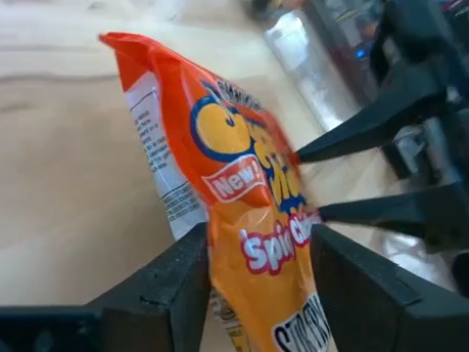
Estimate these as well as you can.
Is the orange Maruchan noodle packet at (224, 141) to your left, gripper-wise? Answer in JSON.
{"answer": true}
